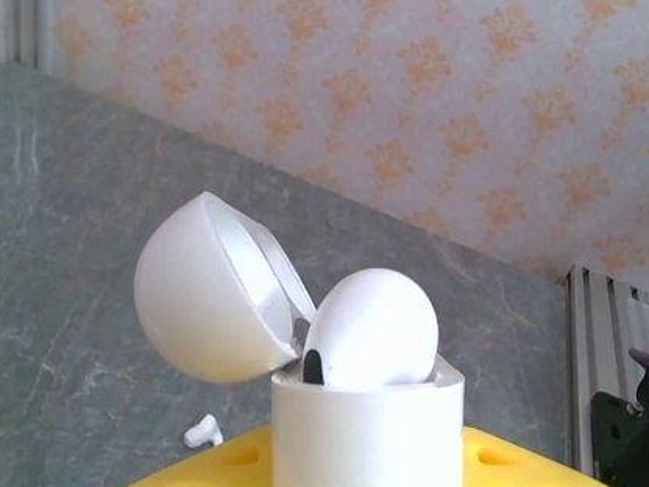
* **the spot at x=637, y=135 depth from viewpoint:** 61.3 centimetres
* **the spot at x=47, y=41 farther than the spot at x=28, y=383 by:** 38.4 centimetres
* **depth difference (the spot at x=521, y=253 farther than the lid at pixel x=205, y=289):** 65.5 centimetres
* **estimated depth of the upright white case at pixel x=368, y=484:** 5.8 centimetres
